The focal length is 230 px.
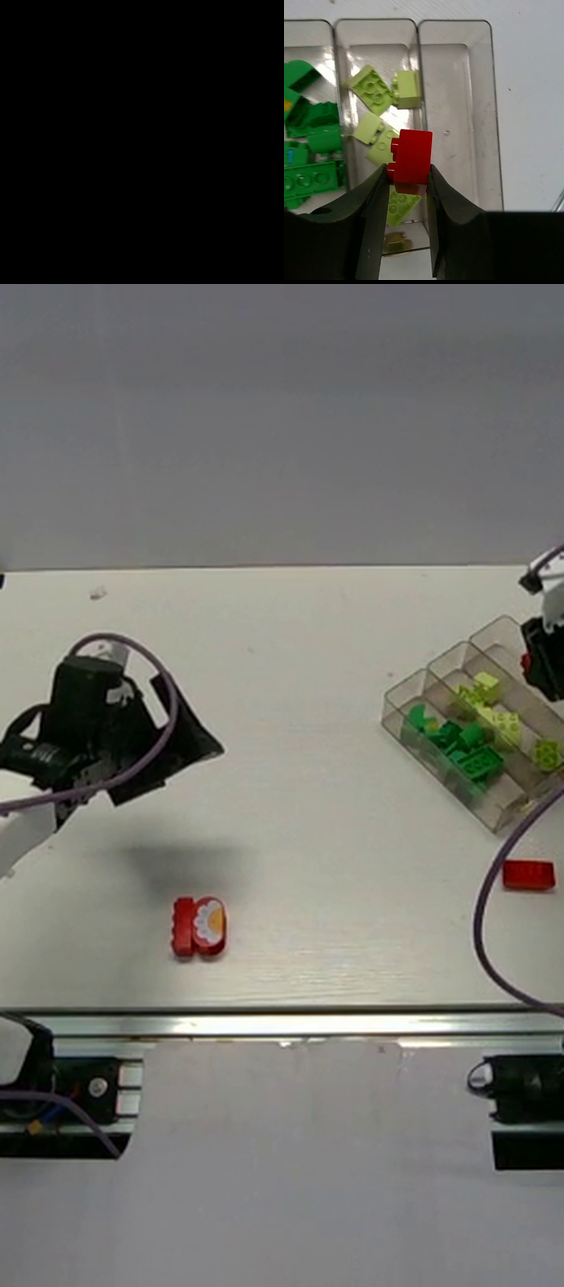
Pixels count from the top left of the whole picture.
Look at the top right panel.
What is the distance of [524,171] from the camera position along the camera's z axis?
315mm

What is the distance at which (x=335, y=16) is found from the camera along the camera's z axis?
0.263 metres

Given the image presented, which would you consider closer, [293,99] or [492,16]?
[293,99]

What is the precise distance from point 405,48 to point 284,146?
0.574ft

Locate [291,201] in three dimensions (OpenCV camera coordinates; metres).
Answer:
(-0.135, 0.063, 0.226)

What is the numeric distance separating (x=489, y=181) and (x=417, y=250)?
0.114 metres

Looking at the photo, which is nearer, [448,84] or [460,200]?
[460,200]

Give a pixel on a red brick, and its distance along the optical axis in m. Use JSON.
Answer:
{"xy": [412, 153], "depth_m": 0.127}

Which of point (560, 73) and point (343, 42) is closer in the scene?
point (343, 42)

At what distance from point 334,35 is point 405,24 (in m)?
0.069

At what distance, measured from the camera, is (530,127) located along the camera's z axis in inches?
12.38

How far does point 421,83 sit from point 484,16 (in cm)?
15.1

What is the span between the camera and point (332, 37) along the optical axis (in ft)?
0.680

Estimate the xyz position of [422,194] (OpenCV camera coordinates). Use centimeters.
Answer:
(-0.1, 3.3, 13.9)

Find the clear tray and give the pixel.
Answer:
[456, 24]

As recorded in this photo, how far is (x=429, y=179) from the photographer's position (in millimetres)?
119

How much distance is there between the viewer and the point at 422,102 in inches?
8.88

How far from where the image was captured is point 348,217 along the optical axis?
62mm

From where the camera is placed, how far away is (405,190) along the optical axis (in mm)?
137
